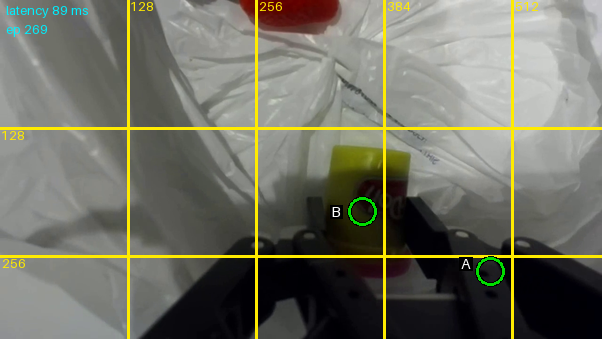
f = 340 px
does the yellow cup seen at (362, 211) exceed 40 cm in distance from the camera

no

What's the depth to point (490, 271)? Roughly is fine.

~10 cm

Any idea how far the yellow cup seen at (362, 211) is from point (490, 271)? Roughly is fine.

~6 cm

